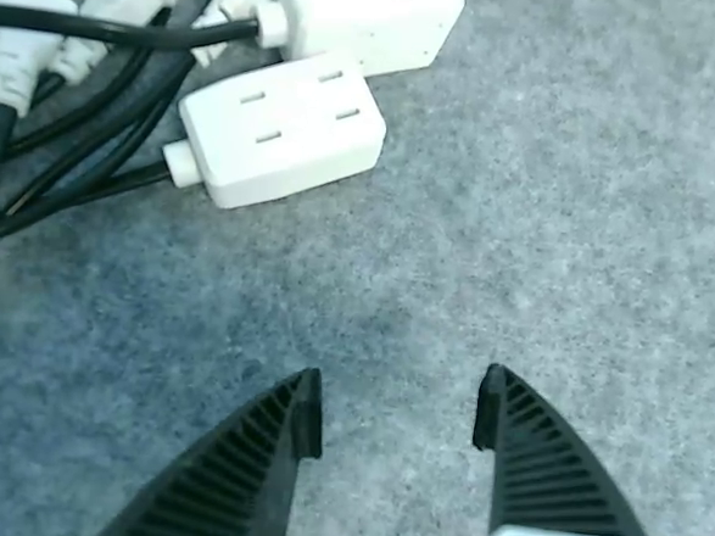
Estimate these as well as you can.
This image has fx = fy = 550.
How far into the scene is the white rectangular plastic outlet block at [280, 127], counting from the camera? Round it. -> 14 cm
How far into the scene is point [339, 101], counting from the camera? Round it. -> 15 cm
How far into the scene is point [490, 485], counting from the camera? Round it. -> 15 cm
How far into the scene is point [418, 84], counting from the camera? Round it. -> 18 cm
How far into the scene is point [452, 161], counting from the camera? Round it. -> 17 cm
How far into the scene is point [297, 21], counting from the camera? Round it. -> 15 cm
